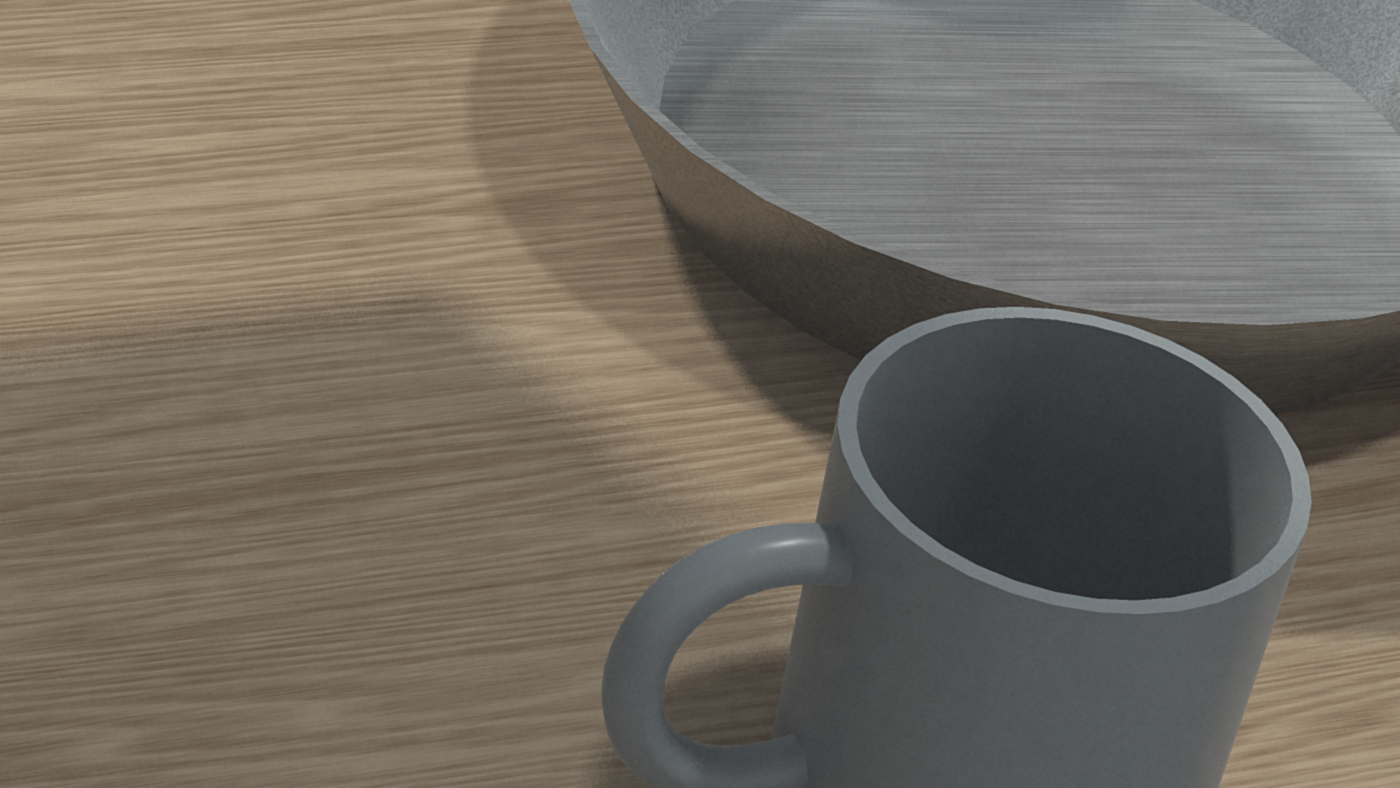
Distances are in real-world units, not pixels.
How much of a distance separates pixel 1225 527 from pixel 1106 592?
0.036 metres

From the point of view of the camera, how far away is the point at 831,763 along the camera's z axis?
476 mm

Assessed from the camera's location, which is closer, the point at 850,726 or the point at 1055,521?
the point at 850,726

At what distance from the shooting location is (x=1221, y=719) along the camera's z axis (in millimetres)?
463

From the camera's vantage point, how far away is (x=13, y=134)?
640 millimetres

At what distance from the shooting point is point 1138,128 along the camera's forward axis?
0.695 metres

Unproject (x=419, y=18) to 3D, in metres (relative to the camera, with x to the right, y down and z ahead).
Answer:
(-0.068, -0.091, 0.700)

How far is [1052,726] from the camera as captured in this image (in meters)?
0.447

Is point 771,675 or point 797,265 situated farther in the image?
point 797,265

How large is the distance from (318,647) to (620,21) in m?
0.198

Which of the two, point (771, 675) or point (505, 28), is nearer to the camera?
point (771, 675)

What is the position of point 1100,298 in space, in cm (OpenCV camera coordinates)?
(8.8, -2.1, 63.7)

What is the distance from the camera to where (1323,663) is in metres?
0.557

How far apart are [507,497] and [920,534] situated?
0.467 ft

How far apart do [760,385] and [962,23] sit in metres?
0.160

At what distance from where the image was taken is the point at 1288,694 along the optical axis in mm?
549

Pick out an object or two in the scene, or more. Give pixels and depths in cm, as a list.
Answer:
- mug (1023, 497): 51.4 cm

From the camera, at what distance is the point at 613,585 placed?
548 millimetres
